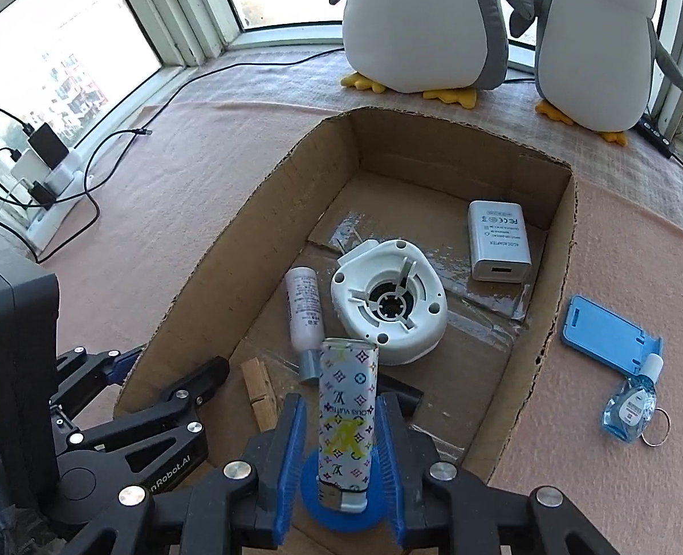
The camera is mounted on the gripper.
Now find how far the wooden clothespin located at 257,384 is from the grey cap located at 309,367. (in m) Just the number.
0.032
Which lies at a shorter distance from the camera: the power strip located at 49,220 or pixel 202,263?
pixel 202,263
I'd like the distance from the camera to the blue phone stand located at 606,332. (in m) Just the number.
0.173
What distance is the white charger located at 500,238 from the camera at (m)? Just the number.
0.190
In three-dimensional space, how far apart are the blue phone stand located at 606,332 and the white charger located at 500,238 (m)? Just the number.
0.094
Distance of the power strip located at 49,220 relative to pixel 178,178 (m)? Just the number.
0.221
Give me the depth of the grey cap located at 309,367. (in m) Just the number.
0.187
